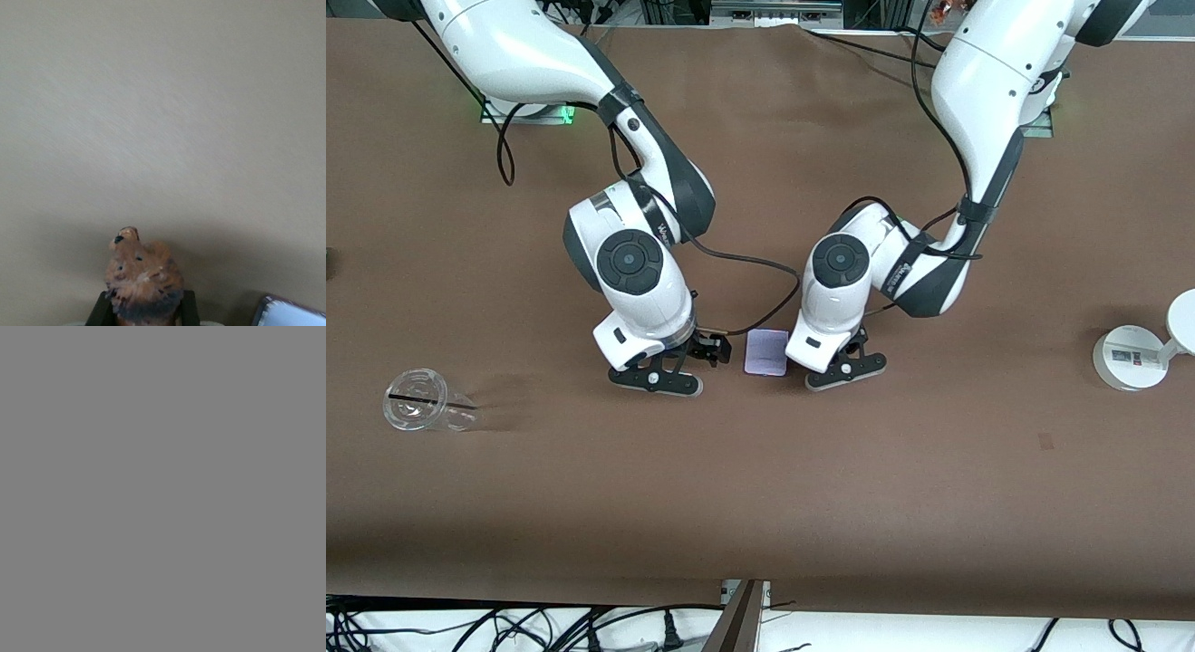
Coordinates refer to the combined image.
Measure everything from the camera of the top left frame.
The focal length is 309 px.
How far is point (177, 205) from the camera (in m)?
0.192
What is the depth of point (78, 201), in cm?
19.2
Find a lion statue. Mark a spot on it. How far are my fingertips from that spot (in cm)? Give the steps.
Where the fingertips would meet: at (146, 310), depth ~ 16.4 cm
Lion statue: at (142, 274), depth ~ 12.5 cm
Ahead = object depth - fingertip depth = 12.5 - 16.4 = -3.9 cm
Right of the fingertips ~ 0.1 cm
Down from the fingertips ~ -3.0 cm
Total distance = sqrt(ahead**2 + right**2 + down**2) = sqrt((-3.9)**2 + 0.1**2 + (-3.0)**2) = 4.9 cm
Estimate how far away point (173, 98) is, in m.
0.190
